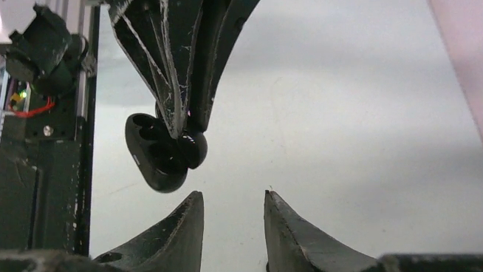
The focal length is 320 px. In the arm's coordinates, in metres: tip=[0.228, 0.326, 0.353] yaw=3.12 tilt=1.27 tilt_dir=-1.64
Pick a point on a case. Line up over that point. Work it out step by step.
Case: at (158, 160)
Where the gripper would land: (199, 257)
Error right in the image: about -0.041 m
Error up in the image: about 0.035 m
Image right, in the arm's axes = (cos(yaw), sin(yaw)) = (cos(3.12), sin(3.12)) = (-1.000, 0.022)
Image up, in the arm's axes = (-sin(yaw), cos(yaw)) = (-0.022, -1.000)
Move = error right * image right + error up * image up = -0.041 * (-1.000, 0.022) + 0.035 * (-0.022, -1.000) = (0.040, -0.036) m
Target = tip + move = (0.228, 0.326) + (0.040, -0.036) = (0.268, 0.290) m
Distance to move = sqrt(0.040^2 + (-0.036)^2) = 0.054 m
Lined up to begin with (within 0.02 m)? 0.054 >= 0.02, so no
